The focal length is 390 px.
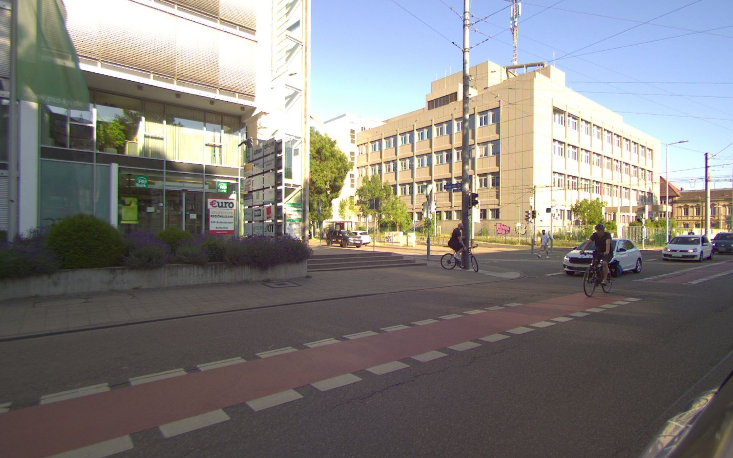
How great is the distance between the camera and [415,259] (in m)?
19.7

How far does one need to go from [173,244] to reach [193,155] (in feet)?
34.7

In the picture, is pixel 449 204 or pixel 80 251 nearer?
pixel 80 251

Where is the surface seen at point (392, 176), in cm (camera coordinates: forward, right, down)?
(7534, 509, -977)

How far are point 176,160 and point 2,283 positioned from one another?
39.5 feet

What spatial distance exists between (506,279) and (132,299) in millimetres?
11105

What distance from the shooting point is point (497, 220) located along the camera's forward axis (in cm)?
5741

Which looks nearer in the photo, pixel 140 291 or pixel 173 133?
pixel 140 291

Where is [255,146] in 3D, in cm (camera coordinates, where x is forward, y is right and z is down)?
(1292, -369, -263)

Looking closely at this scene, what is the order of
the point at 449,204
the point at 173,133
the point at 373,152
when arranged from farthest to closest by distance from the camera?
1. the point at 373,152
2. the point at 449,204
3. the point at 173,133

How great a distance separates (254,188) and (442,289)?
683cm

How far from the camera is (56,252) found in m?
8.62

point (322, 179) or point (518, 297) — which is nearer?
point (518, 297)

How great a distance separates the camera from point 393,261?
54.3 ft

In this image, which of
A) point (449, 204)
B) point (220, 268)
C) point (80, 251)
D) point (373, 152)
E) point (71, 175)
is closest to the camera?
point (80, 251)

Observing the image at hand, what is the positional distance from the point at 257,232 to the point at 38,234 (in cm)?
540

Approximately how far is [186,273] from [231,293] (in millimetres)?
1638

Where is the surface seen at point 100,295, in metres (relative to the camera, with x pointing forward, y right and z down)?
(8.59, -5.83, 1.42)

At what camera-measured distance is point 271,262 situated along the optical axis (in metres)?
11.3

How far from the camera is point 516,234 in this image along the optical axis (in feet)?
181

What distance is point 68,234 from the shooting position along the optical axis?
8724mm

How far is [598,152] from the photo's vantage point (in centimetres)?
6902

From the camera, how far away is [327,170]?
107 ft
